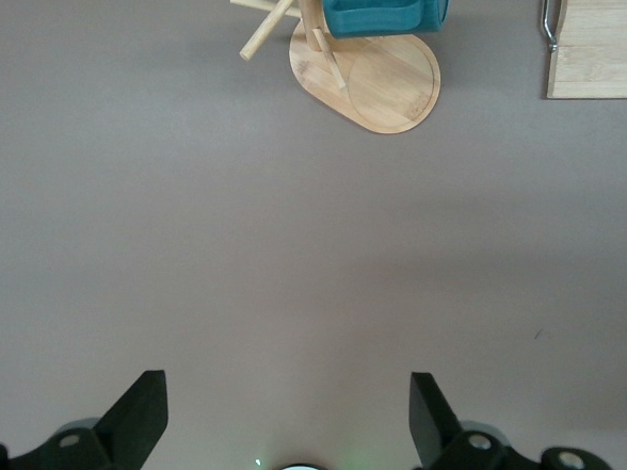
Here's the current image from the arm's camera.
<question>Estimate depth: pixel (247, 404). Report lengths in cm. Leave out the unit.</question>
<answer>70.1</answer>
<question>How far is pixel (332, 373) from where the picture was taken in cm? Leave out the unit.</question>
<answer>68.3</answer>
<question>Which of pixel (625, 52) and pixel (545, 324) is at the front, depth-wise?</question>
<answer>pixel (625, 52)</answer>
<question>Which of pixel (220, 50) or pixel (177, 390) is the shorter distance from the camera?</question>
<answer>pixel (220, 50)</answer>
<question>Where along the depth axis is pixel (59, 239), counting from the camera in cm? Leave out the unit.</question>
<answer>65.4</answer>
